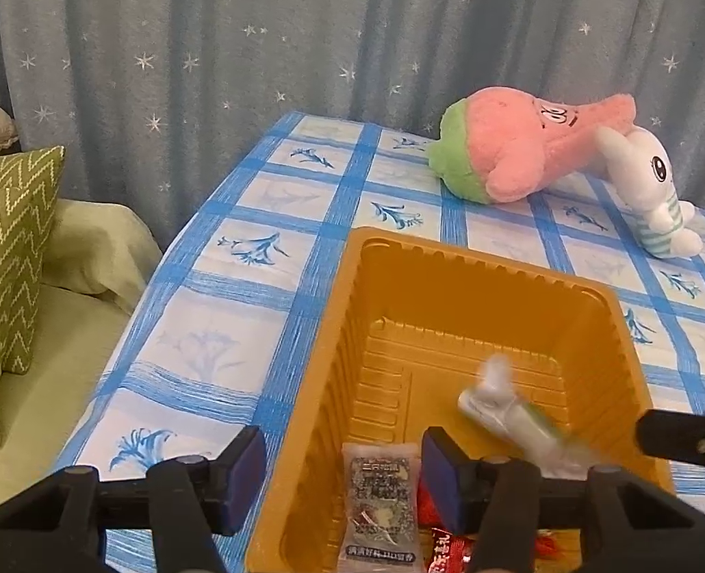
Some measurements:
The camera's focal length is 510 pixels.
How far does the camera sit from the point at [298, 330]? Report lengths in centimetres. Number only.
37.8
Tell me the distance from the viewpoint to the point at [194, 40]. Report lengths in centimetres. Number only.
73.7
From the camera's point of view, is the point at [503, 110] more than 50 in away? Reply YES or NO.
NO.
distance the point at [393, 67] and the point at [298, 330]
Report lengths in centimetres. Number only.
52.7
